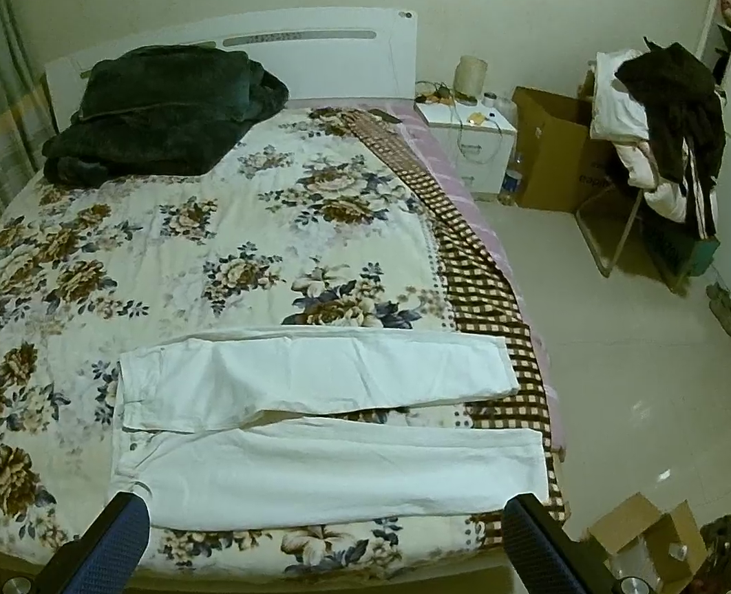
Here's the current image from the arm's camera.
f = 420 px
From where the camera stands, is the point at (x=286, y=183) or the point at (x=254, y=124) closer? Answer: Between the point at (x=286, y=183) and the point at (x=254, y=124), the lens is nearest to the point at (x=286, y=183).
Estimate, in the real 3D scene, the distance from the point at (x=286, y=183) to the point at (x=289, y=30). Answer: Between the point at (x=286, y=183) and the point at (x=289, y=30), the distance is 0.98 m.
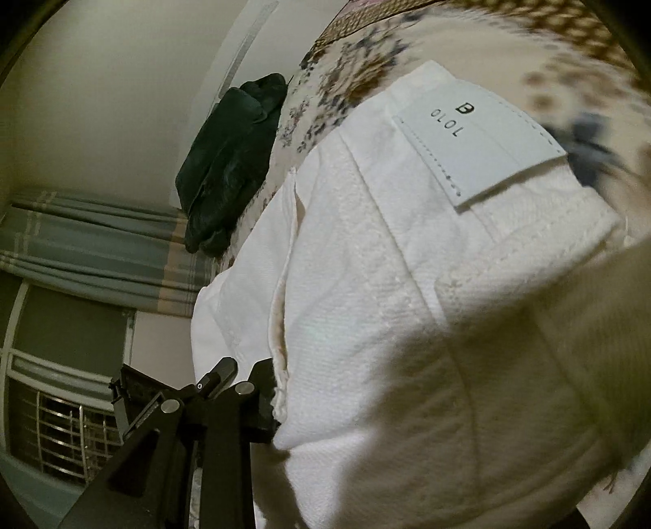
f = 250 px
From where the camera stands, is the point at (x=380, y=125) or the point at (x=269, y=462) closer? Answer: Between the point at (x=380, y=125) and the point at (x=269, y=462), the lens is nearest to the point at (x=269, y=462).
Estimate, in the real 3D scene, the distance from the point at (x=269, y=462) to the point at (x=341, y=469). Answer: Between the point at (x=269, y=462) and the point at (x=341, y=469), the distance is 0.03 m.
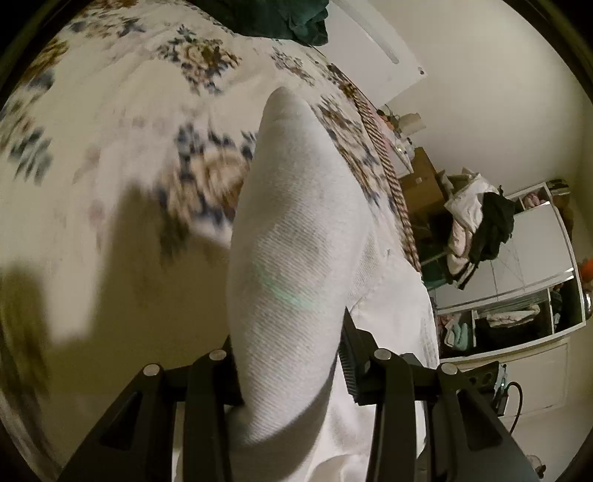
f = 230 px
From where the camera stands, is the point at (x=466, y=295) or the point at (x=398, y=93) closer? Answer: Between the point at (x=466, y=295) and the point at (x=398, y=93), the lens is nearest to the point at (x=398, y=93).
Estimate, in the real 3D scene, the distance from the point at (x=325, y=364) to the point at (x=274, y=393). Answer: Between the point at (x=325, y=364) and the point at (x=274, y=393), the distance is 0.02 m.
